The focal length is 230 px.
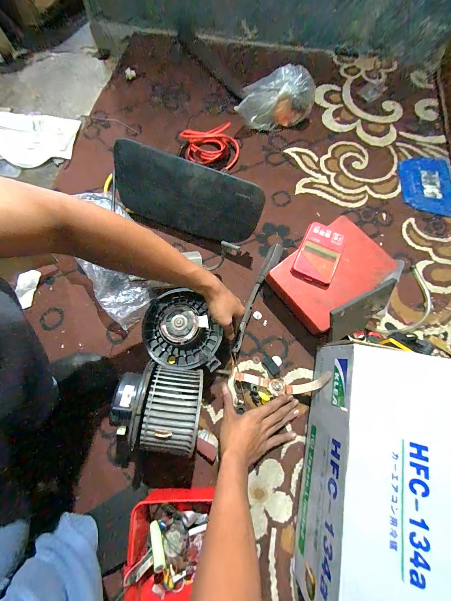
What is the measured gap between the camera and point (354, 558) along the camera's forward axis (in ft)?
1.079

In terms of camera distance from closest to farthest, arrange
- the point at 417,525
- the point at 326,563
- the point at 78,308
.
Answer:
the point at 417,525
the point at 326,563
the point at 78,308

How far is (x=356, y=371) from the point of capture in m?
0.389

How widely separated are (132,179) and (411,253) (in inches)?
29.01

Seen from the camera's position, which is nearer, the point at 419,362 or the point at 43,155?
the point at 419,362

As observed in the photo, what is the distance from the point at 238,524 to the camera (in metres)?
0.323

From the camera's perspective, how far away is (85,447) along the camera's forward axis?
46.1cm

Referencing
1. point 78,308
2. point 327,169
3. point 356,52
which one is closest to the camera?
point 78,308

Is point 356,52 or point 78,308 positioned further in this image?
point 356,52

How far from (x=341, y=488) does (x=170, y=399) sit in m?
0.282

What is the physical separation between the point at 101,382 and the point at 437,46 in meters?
1.429

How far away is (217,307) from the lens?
429mm

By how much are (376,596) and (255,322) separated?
42.1 cm

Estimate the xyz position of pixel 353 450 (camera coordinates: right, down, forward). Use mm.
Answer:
(185, 218, 360)

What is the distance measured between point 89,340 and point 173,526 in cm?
39.8

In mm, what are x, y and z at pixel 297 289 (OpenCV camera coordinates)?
(152, -26, 513)

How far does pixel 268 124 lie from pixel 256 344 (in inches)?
26.26

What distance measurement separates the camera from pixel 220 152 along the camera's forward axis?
0.666 meters

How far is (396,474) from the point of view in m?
0.338

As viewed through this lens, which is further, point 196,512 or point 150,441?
point 196,512

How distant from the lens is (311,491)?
432mm

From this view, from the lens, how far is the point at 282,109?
692 mm

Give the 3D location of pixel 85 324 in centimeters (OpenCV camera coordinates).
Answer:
(-34.3, 5.7, 54.6)
